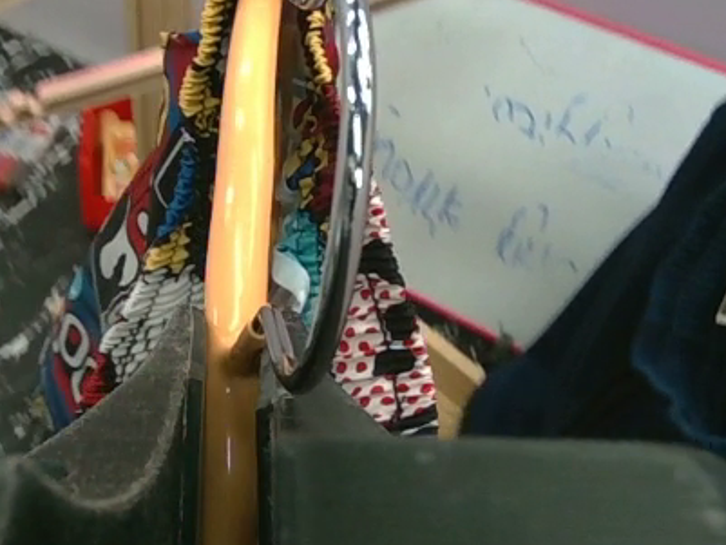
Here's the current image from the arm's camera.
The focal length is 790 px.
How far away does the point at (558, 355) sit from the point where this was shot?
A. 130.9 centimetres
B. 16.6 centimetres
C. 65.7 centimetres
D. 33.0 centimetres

C

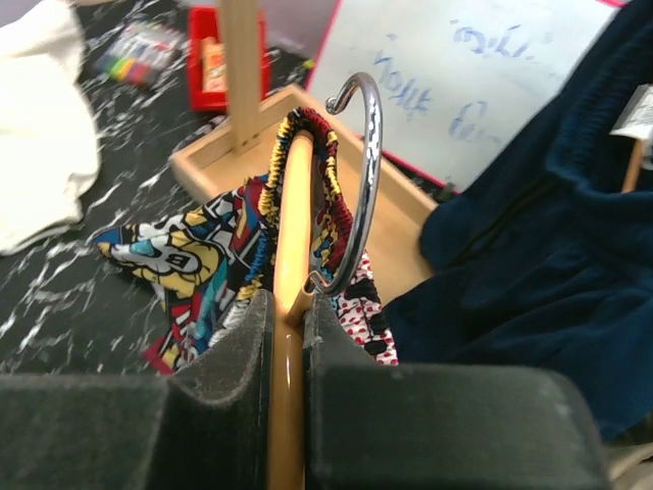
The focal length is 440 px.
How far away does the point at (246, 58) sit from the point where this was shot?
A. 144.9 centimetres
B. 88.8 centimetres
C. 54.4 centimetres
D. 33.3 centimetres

C

